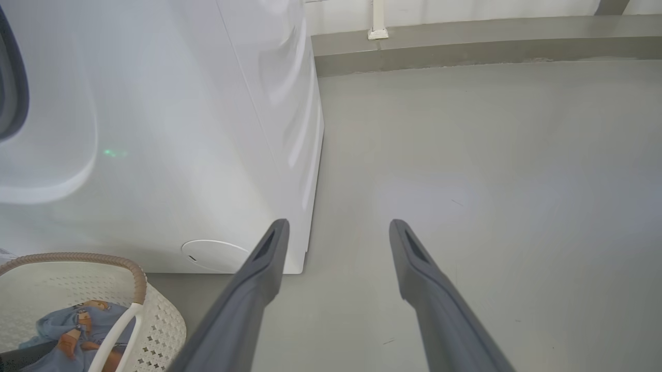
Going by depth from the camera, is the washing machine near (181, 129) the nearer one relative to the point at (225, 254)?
yes
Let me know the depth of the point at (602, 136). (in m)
The camera is 0.537 metres from the point at (602, 136).
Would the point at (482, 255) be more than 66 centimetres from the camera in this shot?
no
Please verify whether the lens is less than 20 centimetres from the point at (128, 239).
no
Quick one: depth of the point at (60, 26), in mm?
It's about 148 millimetres away.
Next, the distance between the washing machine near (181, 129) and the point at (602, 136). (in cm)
Straight line: 80.1 centimetres.
